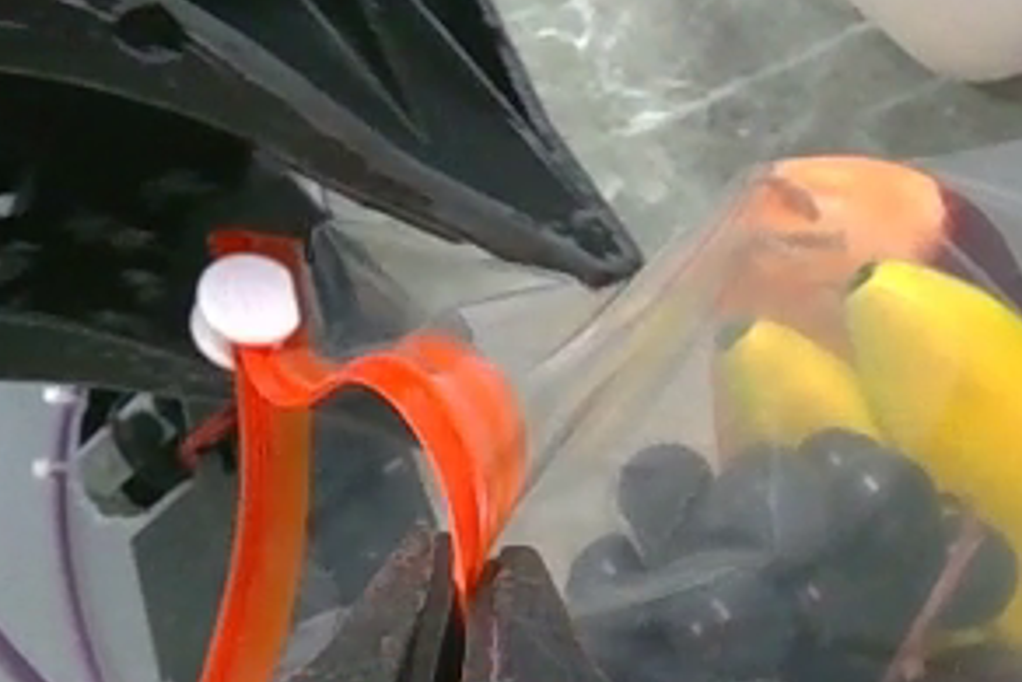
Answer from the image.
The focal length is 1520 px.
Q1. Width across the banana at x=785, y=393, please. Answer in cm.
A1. 2.3 centimeters

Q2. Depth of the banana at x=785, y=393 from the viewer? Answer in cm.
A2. 25.4 centimeters

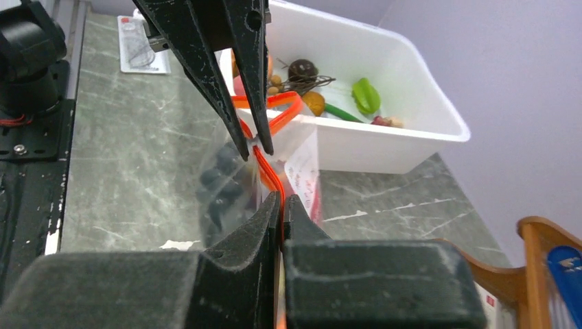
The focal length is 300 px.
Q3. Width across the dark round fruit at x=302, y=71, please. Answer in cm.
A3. 6.3 centimeters

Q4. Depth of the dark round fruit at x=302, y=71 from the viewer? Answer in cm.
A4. 60.9 centimeters

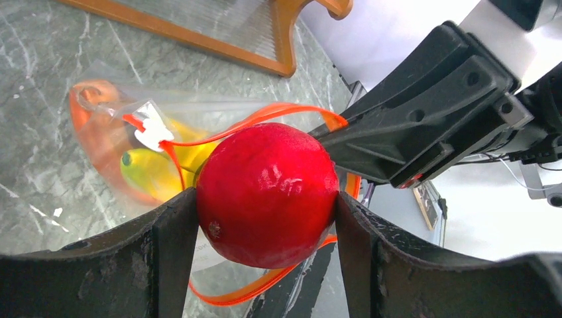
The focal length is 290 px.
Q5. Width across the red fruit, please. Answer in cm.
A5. 6.2 centimeters

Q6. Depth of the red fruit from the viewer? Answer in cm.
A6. 11.7 centimeters

